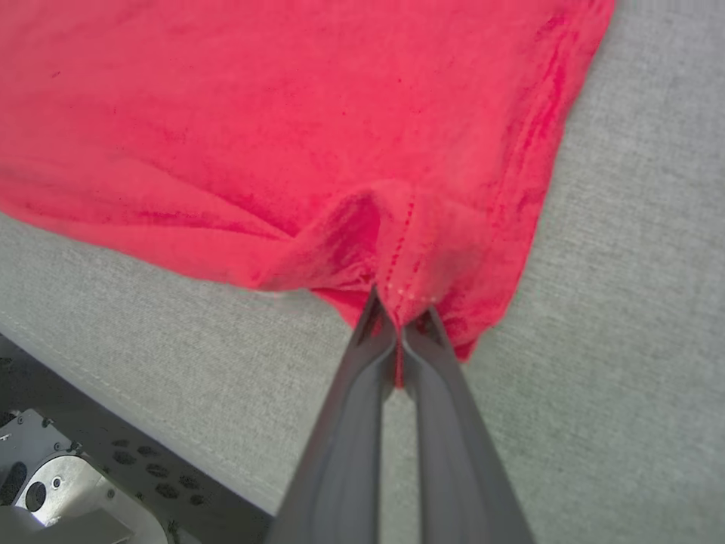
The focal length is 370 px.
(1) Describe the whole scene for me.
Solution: A gripper with two dark grey fingers is pinching the hemmed edge of a red piece of fabric. The fabric lies on a grey-green textured surface. At the lower left there's a dark perforated panel and some silver metal hardware.
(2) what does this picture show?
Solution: A gripper holding the stitched edge of a red cloth item that's spread on a greyish surface.
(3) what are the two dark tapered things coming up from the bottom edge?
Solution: They're the fingers of the gripper.
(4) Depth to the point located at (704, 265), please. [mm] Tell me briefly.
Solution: 116 millimeters, roughly.
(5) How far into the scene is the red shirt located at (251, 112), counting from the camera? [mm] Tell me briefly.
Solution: Close to 163 millimeters.
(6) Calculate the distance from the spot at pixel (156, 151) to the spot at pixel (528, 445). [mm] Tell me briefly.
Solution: ~190 millimeters
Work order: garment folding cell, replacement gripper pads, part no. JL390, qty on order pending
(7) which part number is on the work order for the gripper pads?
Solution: Part no. JL390
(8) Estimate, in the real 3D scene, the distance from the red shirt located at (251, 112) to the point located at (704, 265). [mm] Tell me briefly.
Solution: They're about 185 millimeters apart.
